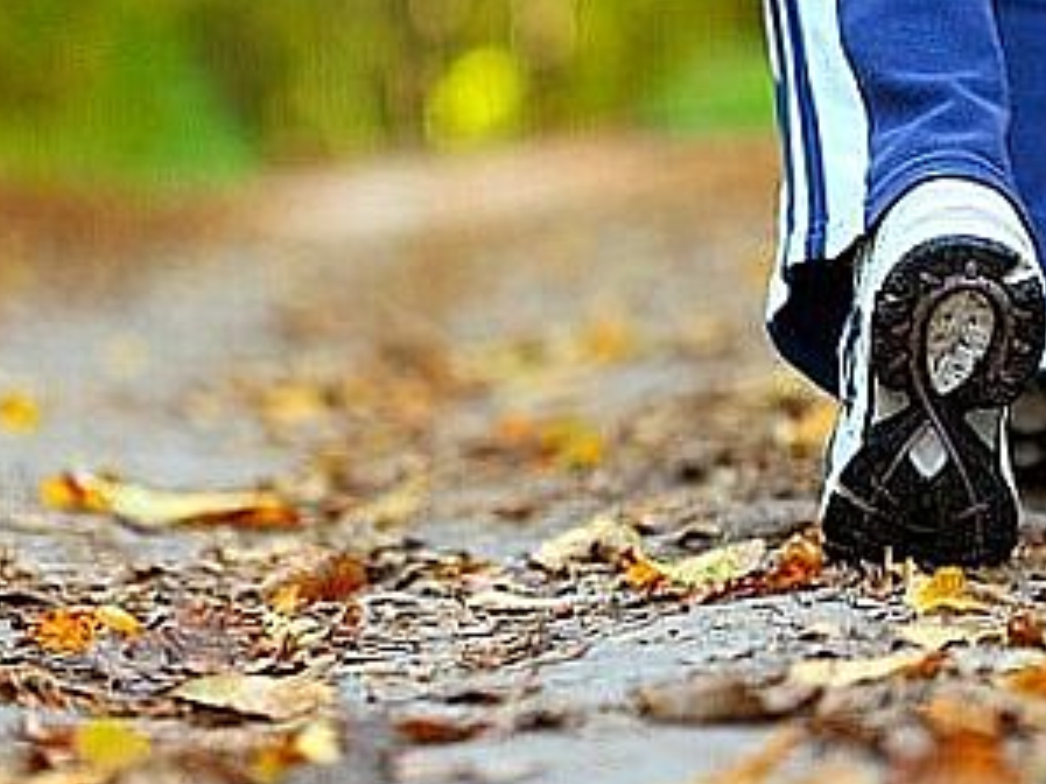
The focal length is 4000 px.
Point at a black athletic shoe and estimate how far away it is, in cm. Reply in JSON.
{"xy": [935, 383], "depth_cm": 199.1}
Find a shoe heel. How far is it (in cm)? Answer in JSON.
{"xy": [960, 323], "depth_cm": 196.9}
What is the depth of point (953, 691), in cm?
182.8
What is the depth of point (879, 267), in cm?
197.7
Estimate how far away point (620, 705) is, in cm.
183.4
